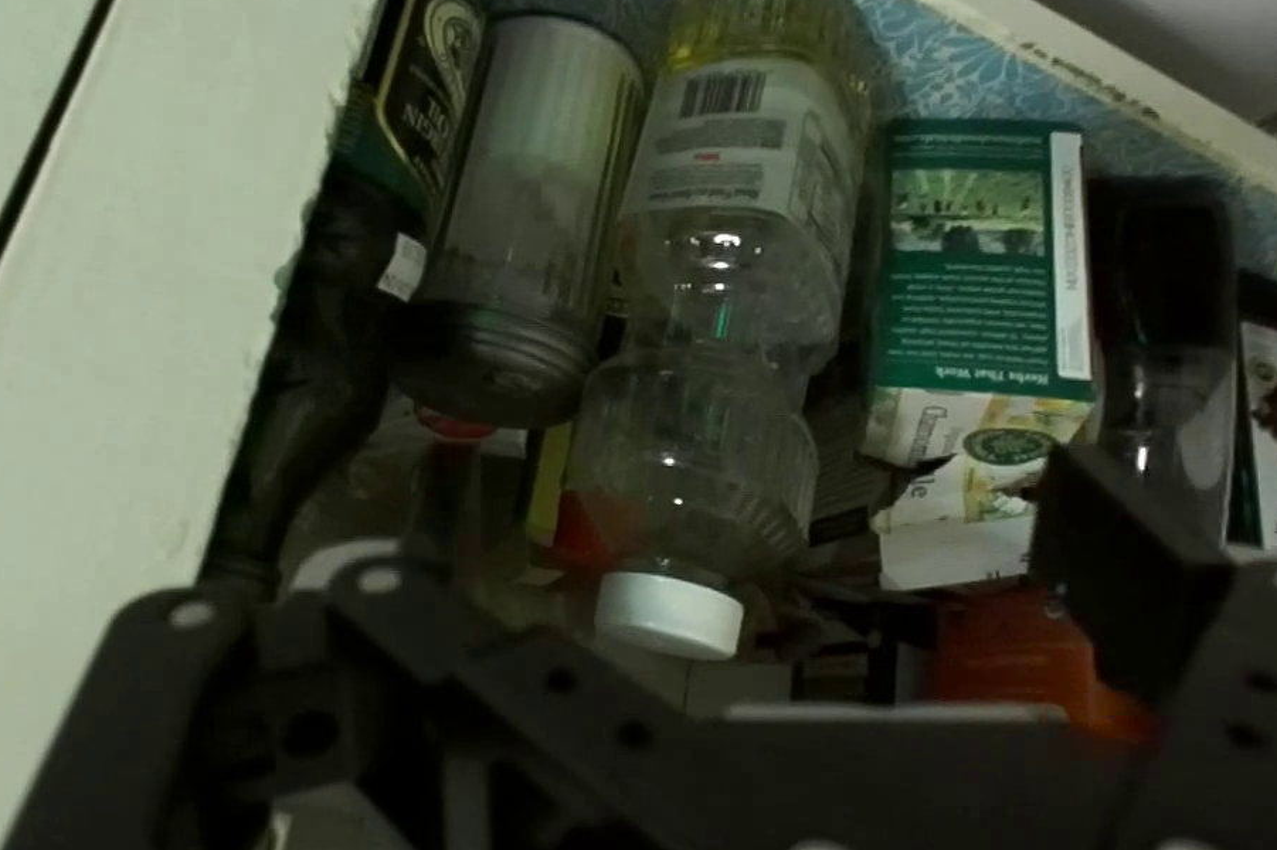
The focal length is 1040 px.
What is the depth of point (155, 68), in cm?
19.5
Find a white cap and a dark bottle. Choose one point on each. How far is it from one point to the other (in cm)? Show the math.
White cap: pixel (665, 614), depth ~ 27.5 cm
Dark bottle: pixel (325, 380), depth ~ 27.6 cm
Offset across the image ~ 10.9 cm
Depth offset = 27.6 - 27.5 = 0.1 cm
Straight-line distance = sqrt(offset across the image**2 + depth offset**2) = sqrt(10.9**2 + 0.1**2) = 10.9 cm
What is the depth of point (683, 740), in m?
0.084
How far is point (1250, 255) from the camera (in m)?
0.431
